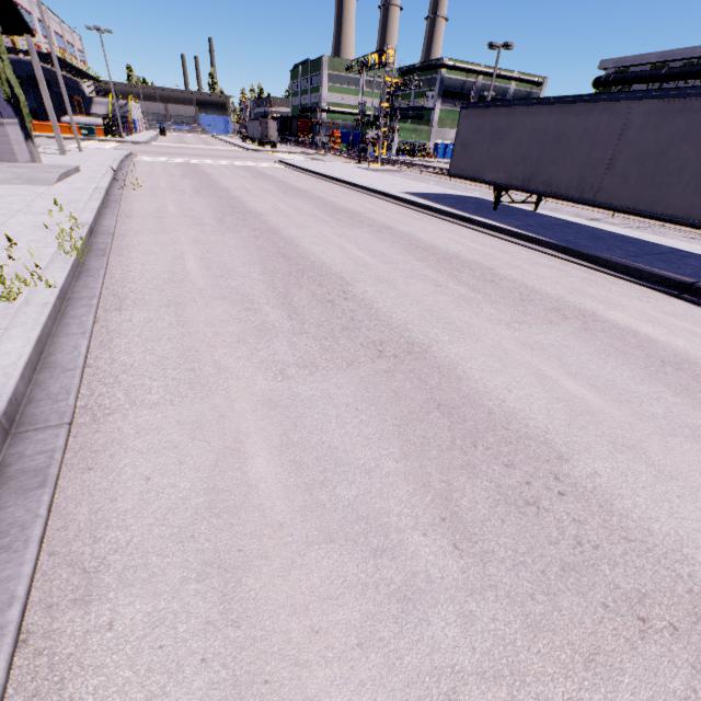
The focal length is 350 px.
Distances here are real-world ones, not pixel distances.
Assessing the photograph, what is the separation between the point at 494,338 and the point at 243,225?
8.01 m

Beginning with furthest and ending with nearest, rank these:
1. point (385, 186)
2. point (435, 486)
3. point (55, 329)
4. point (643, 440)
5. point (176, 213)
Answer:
point (385, 186)
point (176, 213)
point (55, 329)
point (643, 440)
point (435, 486)

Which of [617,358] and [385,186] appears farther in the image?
[385,186]

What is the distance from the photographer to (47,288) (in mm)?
4887

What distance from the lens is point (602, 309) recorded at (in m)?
6.57

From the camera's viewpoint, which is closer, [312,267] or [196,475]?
[196,475]

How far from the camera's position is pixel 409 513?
2.66 metres

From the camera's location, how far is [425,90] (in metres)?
65.1

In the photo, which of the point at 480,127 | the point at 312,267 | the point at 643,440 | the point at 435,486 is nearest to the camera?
the point at 435,486

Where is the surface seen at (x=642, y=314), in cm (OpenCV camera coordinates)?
(540, -66, 648)

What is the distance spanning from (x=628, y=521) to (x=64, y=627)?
12.6 ft

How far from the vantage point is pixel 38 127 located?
38906 millimetres

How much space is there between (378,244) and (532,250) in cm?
460

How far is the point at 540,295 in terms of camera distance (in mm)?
6984

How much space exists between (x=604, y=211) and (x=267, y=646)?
21.4 metres

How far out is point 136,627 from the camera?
6.37 feet

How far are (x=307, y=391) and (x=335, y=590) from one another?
1.99m

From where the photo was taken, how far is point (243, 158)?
32906mm

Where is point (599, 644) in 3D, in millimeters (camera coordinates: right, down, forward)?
(1444, 1704, 2031)

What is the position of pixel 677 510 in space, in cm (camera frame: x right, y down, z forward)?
(267, 131, 286)

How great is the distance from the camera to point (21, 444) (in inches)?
112

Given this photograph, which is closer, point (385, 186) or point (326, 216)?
point (326, 216)

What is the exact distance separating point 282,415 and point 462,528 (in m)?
1.87
